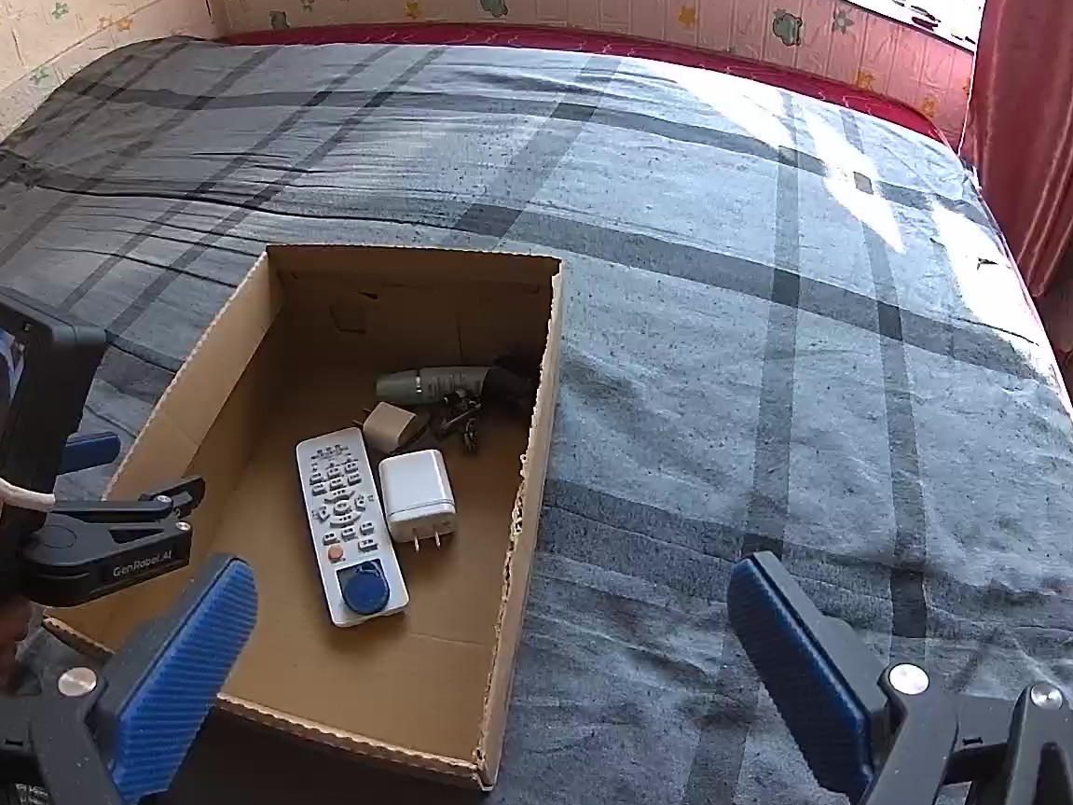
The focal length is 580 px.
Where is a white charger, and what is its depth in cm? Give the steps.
Pixel: (416, 483)
Edges: (408, 453), (426, 538)
Apparent size = √((426 − 408)² + (538 − 453)²) = 87 px
Physical size ≈ 5.5 cm
Distance = focal length × physical size ÷ apparent size = 580 × 5.5 ÷ 87 = 36.7 cm
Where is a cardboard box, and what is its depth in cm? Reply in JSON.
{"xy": [411, 689], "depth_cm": 28.7}
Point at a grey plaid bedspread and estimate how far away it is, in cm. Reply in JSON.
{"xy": [810, 361], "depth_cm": 43.4}
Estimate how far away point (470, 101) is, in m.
0.779
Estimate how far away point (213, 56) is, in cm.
103.2
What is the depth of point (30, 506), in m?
0.149
